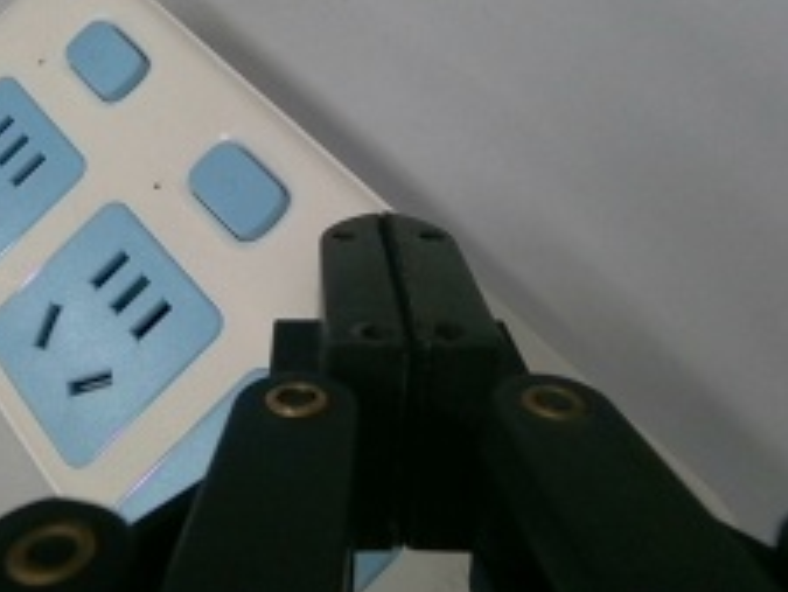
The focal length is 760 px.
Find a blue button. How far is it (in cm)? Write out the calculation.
Position in the image: (239, 194)
Opposite edges: (214, 214), (261, 167)
Span in the image = √((261 − 214)² + (214 − 167)²) = 66 px
Real span ≈ 1.1 cm
Distance from the camera = focal length × real span ÷ span in the image = 760 × 1.1 ÷ 66 = 12.7 cm
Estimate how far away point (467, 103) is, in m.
0.154
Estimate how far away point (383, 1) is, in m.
0.169
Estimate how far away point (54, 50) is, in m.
0.153
